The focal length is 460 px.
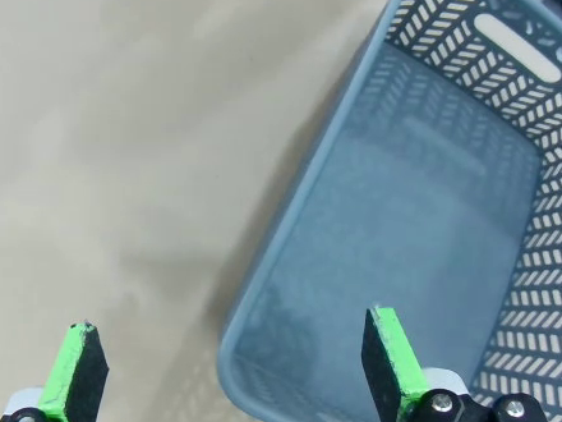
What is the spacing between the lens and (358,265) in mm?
332

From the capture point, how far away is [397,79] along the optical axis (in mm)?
368

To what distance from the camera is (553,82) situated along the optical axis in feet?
1.036

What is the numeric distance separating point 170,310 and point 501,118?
1.062 ft

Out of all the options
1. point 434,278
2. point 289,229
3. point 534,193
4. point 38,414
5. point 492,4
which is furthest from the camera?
point 534,193

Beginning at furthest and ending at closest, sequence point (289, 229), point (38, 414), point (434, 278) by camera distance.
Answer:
point (434, 278) > point (289, 229) > point (38, 414)

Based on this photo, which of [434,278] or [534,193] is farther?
[534,193]

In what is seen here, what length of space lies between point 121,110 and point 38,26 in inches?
4.19

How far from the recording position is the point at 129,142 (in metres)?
0.315

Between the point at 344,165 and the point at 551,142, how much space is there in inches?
8.00

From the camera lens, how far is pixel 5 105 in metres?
0.298

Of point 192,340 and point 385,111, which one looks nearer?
point 192,340

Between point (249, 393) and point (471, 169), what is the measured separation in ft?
0.900

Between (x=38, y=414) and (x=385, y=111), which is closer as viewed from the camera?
(x=38, y=414)

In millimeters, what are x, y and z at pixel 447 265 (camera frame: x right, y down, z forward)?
(131, 42, 349)

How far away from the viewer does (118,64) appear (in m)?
0.323

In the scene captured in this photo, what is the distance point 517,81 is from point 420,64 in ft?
0.281

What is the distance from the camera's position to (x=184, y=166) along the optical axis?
0.321 m

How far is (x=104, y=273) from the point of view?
11.64 inches

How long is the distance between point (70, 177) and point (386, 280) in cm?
23.8

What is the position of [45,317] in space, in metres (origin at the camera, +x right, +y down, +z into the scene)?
(-0.158, 0.072, 0.281)

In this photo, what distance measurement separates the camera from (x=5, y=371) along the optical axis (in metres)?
0.268

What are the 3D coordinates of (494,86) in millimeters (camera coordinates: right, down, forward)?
(182, -105, 356)
